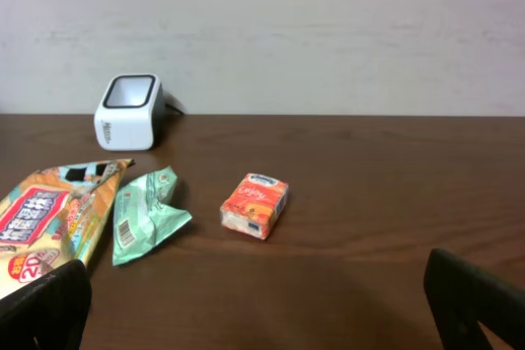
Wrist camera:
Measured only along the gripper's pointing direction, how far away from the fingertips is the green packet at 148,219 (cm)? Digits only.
19.0

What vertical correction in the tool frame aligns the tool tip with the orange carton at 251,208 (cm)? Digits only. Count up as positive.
-10.5

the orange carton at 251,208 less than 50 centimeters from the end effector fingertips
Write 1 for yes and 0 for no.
1

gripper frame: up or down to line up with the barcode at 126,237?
down

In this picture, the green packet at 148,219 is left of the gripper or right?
left

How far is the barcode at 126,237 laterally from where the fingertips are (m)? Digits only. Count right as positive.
-0.118

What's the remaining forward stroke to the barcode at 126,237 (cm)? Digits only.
18.1

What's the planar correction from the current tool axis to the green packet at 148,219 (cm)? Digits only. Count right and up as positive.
-9.8, -10.4

